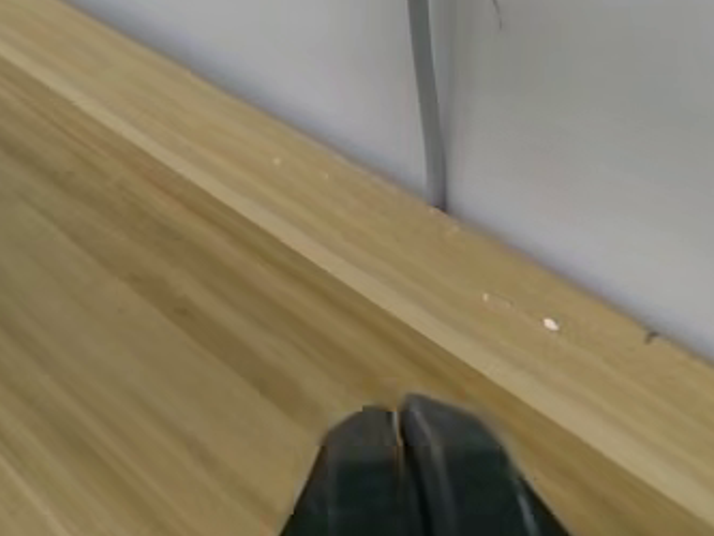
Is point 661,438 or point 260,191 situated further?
point 260,191

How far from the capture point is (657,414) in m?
0.283

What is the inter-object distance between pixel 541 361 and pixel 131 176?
209 mm

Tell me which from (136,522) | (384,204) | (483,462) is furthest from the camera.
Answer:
(384,204)

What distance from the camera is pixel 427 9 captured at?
0.319 meters

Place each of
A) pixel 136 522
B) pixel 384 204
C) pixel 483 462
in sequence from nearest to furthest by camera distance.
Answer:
pixel 483 462 → pixel 136 522 → pixel 384 204

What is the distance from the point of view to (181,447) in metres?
0.291

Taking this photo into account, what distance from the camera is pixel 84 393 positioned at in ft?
1.019

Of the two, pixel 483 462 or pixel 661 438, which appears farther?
pixel 661 438

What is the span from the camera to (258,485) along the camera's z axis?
0.911 feet

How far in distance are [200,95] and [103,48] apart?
0.082 m

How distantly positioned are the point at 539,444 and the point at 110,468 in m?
0.149

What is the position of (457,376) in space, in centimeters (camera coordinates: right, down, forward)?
(3.6, 4.0, 30.0)

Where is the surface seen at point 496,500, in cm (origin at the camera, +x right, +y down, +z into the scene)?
(1.2, 2.0, 7.1)

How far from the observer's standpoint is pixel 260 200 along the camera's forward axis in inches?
14.66

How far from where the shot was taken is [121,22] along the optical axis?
0.501 metres

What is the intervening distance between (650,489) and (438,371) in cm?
8.2

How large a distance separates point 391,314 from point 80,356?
123 millimetres

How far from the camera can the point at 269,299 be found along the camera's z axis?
33.3 centimetres

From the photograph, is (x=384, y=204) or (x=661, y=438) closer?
(x=661, y=438)

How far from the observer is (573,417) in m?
0.285

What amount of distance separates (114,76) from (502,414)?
0.942ft

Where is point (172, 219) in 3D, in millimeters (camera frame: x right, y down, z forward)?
(-82, -20, 370)
